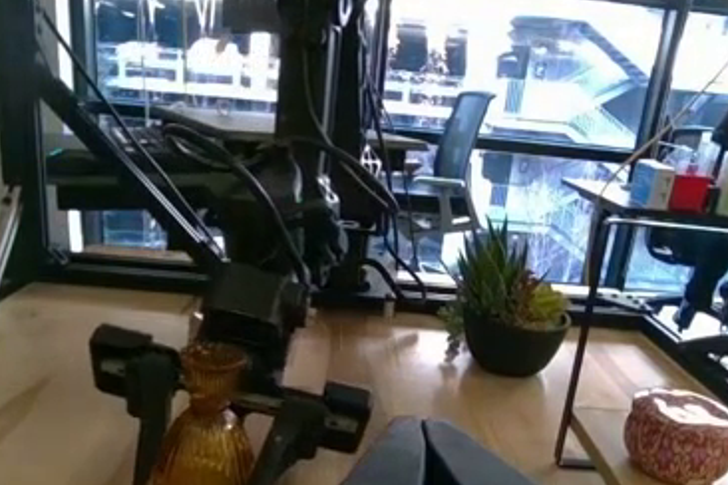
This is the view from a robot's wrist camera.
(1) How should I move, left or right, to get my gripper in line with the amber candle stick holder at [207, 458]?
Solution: left
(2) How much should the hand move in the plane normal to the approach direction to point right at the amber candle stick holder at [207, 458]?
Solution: left: 11 cm and down: 15 cm
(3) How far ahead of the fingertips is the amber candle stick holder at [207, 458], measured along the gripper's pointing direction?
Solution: ~24 cm
